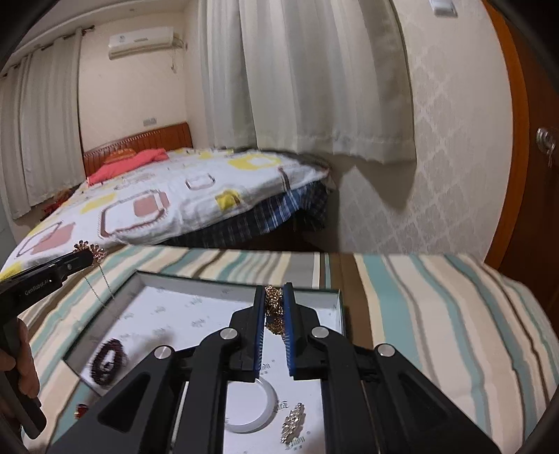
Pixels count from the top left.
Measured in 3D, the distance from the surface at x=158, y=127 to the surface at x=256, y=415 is 111.1 inches.
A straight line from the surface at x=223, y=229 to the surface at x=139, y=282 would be 17.6 inches long.
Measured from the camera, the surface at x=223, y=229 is 29.5 inches away.
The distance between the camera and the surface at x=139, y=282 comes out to 12.6 inches.
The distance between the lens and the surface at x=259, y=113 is 39.9 inches.
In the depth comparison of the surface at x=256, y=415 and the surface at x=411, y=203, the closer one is the surface at x=256, y=415.
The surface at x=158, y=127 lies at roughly 82.1 inches from the camera.
